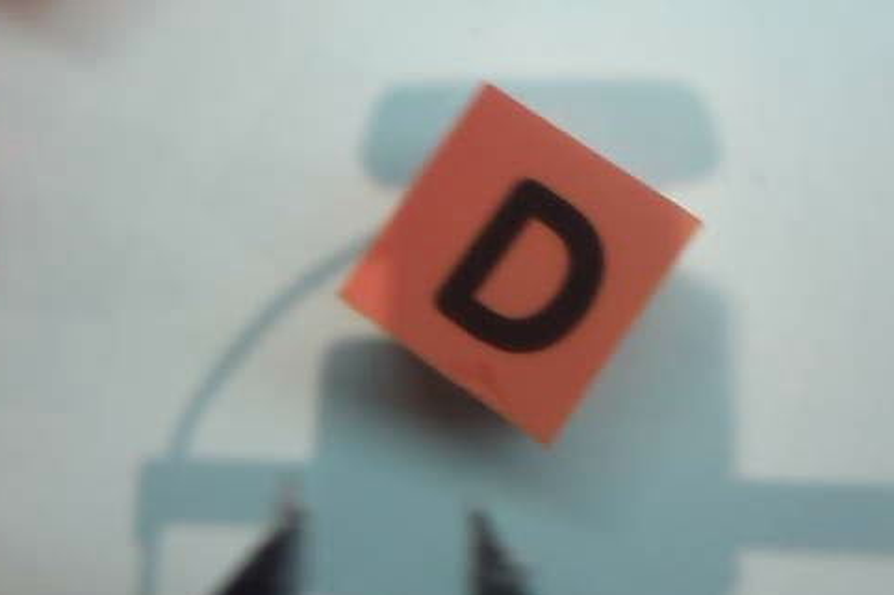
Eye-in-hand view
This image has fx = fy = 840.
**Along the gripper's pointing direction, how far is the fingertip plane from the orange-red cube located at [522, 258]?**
approximately 6.9 centimetres

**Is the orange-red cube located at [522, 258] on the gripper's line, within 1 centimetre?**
no

